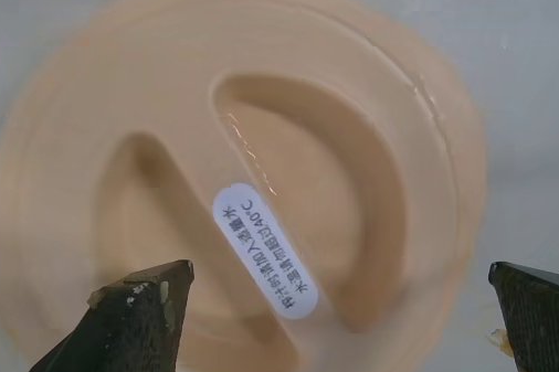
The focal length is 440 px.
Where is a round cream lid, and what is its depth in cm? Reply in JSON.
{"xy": [253, 129], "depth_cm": 11.1}
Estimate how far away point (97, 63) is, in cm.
9.9
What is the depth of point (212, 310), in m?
0.120
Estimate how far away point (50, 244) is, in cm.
10.5
